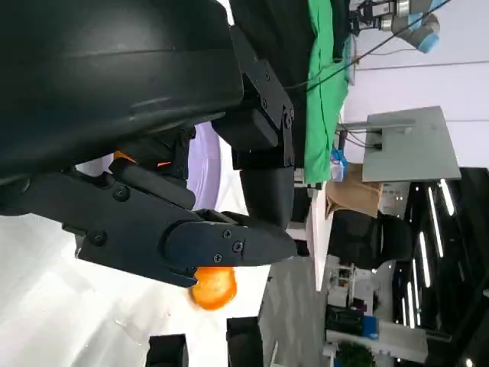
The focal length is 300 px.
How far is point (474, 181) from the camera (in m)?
4.217
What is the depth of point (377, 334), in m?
5.789
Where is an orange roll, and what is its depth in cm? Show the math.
Location: (212, 287)
Edges: (189, 289), (237, 289)
Size in pixels = 237 - 189 = 48 px
Physical size ~ 6.7 cm
Depth = focal length * physical size / size in pixels = 300 * 6.7 / 48 = 41.9 cm
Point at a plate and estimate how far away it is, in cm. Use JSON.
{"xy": [208, 160], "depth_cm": 40.5}
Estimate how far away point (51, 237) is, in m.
0.216
